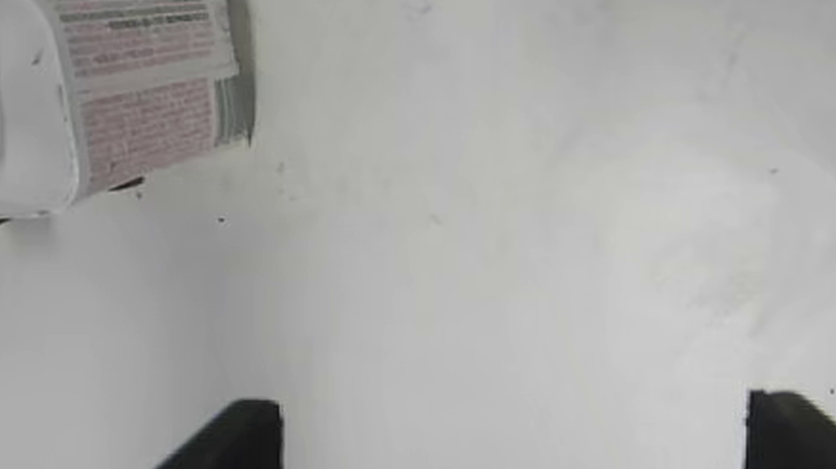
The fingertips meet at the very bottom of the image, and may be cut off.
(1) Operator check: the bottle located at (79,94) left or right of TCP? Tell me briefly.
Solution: From what I can see, left.
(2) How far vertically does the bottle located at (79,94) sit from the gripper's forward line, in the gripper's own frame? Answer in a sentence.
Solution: Moving 0.018 meters up aligns it.
